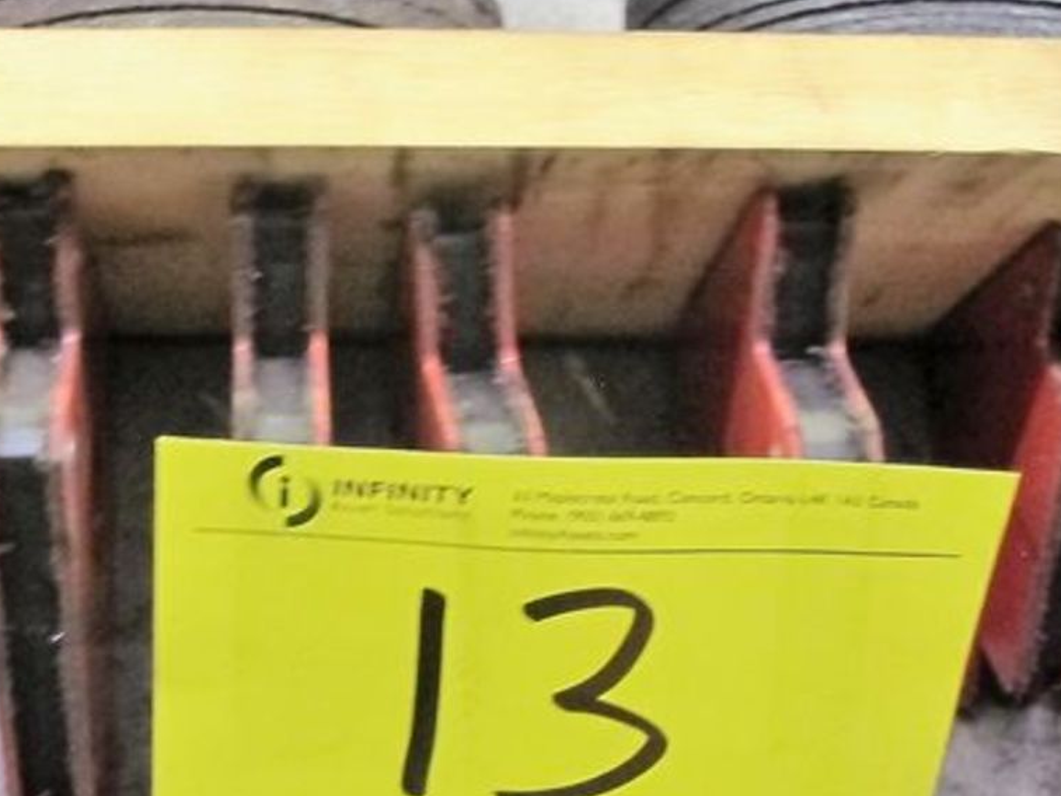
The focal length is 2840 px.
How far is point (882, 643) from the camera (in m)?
0.477
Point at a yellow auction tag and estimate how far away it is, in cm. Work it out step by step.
Position in the image: (555, 649)
Edge pixels: (160, 649), (967, 642)
Span in pixels = √((967 - 160)² + (649 - 642)²) = 807 px
Real span ≈ 13.5 cm
Distance from the camera = focal length · real span / span in pixels = 2840 · 13.5 / 807 = 47.5 cm
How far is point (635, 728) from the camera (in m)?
0.483
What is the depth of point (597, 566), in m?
0.467
